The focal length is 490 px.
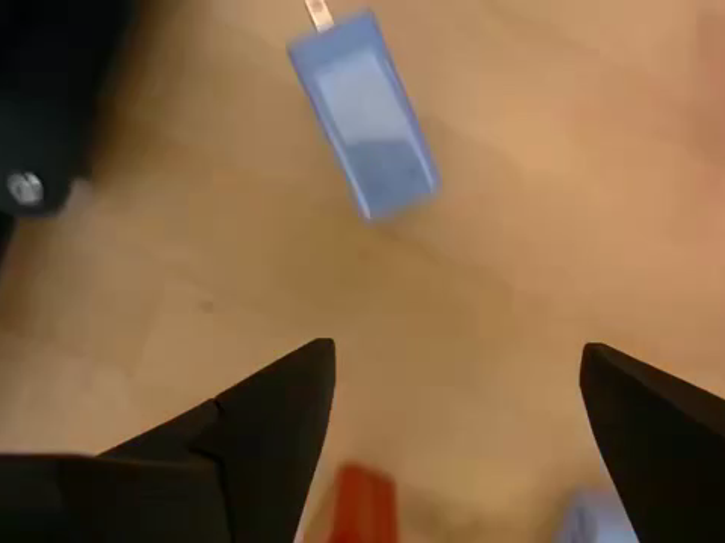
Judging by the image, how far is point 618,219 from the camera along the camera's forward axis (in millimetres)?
189

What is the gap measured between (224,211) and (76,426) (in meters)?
0.107

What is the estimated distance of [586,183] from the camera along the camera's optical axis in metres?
0.187

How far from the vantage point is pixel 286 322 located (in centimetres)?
19.8

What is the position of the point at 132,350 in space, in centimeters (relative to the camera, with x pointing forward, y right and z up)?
(20.1, -9.0, -3.1)

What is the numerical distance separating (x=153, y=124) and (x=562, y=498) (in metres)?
0.230

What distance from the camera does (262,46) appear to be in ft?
0.592

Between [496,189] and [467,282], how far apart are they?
0.039 m

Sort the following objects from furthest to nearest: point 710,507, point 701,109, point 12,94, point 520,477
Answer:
point 520,477 > point 701,109 > point 12,94 > point 710,507

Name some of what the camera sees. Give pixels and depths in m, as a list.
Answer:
- lavender block (361, 112): 0.139 m

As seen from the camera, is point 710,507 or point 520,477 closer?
point 710,507

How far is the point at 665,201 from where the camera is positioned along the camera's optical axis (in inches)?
7.37

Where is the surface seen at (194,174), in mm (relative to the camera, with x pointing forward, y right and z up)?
(189, -62, 36)

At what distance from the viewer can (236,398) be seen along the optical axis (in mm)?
77

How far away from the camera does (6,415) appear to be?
0.206 metres

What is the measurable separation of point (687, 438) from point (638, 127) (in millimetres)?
155

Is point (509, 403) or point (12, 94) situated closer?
point (12, 94)

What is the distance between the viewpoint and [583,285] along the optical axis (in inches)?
7.64
